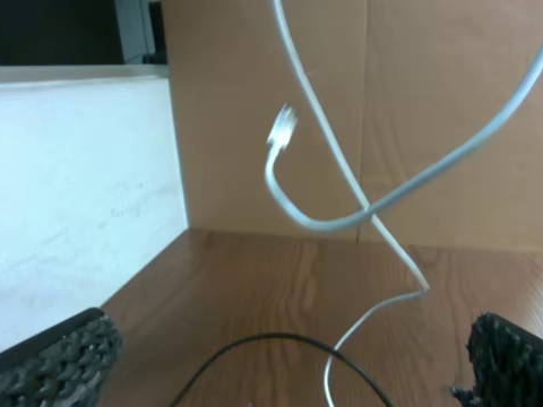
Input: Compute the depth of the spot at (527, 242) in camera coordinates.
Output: Approx. 74.2cm
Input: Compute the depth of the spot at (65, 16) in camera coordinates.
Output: Approx. 72.5cm
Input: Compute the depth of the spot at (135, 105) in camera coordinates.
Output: Approx. 70.2cm
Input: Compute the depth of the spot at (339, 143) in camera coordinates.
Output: Approx. 76.9cm
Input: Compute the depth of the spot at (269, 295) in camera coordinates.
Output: Approx. 64.8cm
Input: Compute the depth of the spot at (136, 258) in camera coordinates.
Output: Approx. 73.4cm
